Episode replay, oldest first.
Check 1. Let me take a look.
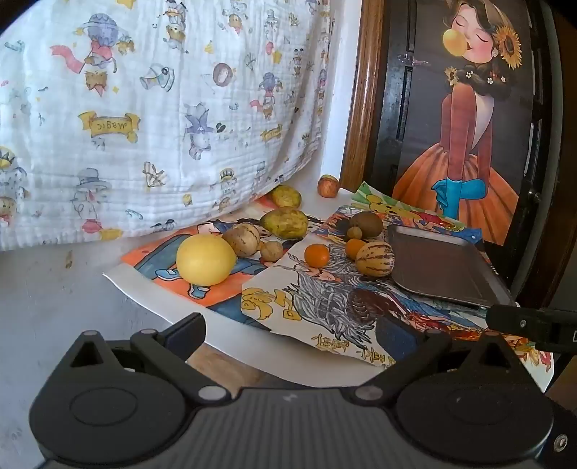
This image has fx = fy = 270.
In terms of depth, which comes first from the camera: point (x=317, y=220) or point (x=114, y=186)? Point (x=114, y=186).
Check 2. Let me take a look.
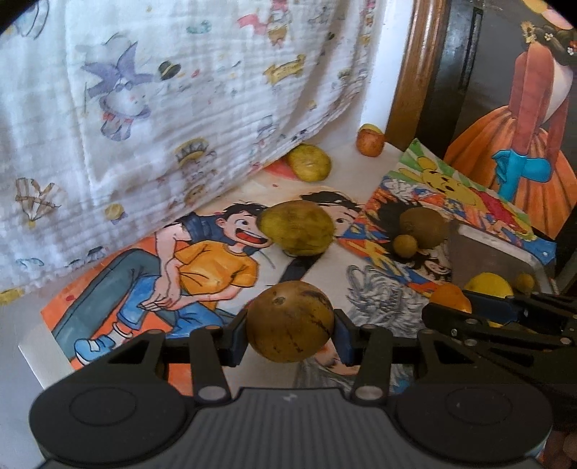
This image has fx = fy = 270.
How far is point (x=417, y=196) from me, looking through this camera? Roughly 42.1 cm.
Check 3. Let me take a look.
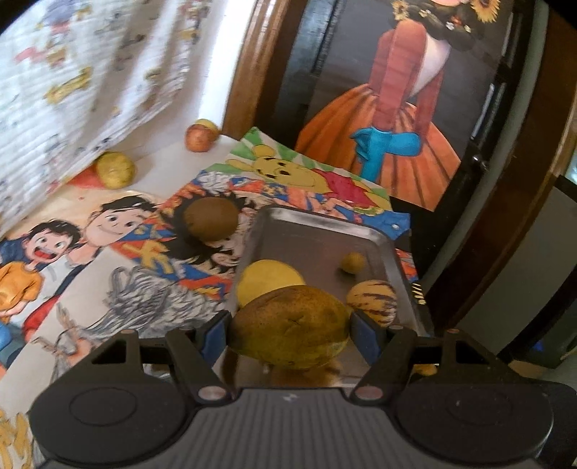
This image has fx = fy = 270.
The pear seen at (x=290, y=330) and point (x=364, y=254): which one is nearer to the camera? The pear seen at (x=290, y=330).
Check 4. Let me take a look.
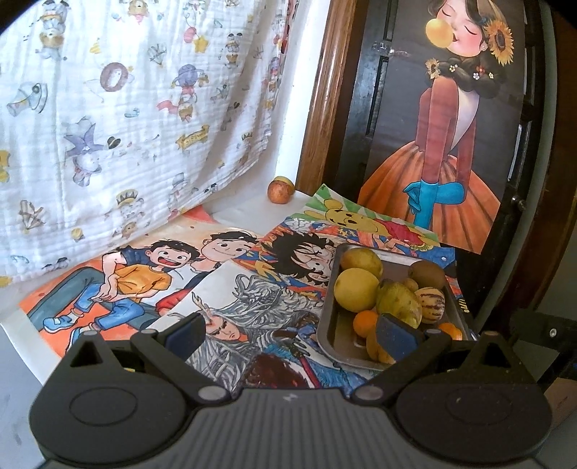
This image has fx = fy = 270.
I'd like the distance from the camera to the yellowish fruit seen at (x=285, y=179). Roughly 72.0 cm.
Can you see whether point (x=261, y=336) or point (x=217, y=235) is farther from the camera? Point (x=217, y=235).
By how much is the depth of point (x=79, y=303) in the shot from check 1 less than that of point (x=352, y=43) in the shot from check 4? 40.1 cm.
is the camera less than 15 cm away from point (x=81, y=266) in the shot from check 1 No.
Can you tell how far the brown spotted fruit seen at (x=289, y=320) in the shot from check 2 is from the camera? Roughly 12.5 cm.
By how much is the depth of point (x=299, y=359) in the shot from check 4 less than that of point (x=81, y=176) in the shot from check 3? 5.9 cm.
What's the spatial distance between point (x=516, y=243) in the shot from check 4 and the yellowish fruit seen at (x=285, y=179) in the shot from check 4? Roughly 99.6 cm.
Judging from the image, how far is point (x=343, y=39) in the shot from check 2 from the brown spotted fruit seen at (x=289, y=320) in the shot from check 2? Roughly 41.8 cm.
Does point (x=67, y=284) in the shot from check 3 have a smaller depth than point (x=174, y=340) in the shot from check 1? No.
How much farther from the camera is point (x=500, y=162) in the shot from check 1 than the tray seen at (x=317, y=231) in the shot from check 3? 44.2 cm.
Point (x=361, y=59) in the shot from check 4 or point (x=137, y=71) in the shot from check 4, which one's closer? Point (x=137, y=71) in the shot from check 4.
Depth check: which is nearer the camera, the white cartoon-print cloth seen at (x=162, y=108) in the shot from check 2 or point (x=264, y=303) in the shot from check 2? Point (x=264, y=303) in the shot from check 2.
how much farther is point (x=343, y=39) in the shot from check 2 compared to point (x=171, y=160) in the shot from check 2 Roughly 13.2 cm.
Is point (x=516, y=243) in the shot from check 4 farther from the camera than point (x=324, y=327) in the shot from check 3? Yes.
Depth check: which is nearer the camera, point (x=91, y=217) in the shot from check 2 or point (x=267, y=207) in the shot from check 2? Point (x=91, y=217) in the shot from check 2.
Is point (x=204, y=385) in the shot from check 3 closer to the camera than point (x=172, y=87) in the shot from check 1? Yes.
